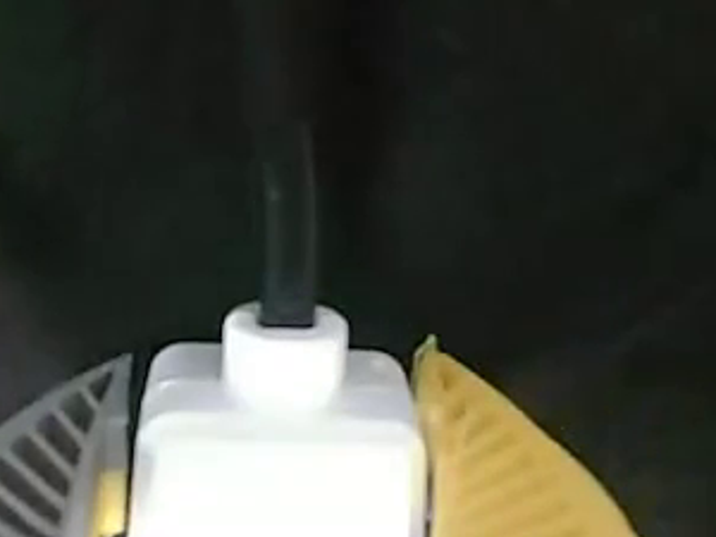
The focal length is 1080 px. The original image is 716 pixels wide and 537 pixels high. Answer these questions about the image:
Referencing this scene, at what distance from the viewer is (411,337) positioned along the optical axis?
0.122 meters

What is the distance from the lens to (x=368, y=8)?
10.3cm

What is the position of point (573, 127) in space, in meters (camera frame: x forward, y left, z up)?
(0.112, -0.021, 0.014)

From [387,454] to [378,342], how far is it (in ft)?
0.063

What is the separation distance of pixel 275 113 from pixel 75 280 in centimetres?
3.1

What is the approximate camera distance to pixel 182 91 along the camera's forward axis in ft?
0.346

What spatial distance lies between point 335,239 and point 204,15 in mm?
28

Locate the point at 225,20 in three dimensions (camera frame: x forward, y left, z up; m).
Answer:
(0.102, 0.013, 0.024)

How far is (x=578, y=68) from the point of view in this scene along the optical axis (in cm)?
10.9

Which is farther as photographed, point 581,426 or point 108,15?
point 581,426

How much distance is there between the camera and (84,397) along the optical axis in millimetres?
115

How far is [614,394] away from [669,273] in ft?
0.053

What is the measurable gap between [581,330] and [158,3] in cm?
5.8

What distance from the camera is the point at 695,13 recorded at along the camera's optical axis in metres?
0.107

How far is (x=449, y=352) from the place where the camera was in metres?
0.124

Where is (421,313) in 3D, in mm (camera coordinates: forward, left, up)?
(121, -7, -5)

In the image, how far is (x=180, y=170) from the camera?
10.9 centimetres

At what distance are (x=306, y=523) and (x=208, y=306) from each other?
0.085ft

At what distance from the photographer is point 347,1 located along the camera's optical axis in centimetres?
10.3

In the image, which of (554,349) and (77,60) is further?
(554,349)

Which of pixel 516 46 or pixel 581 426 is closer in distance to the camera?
pixel 516 46
